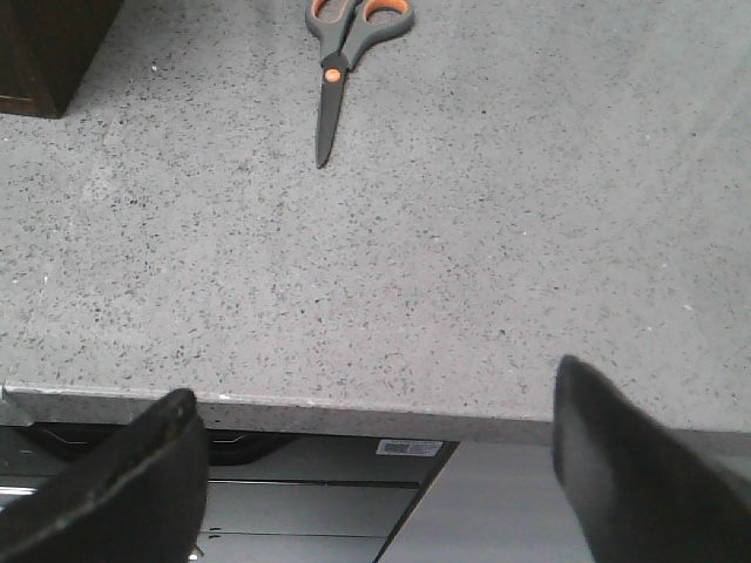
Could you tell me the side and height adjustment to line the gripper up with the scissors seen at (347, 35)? left: 2.3cm / up: 8.1cm
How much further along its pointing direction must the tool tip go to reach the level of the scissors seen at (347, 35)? around 35.4cm
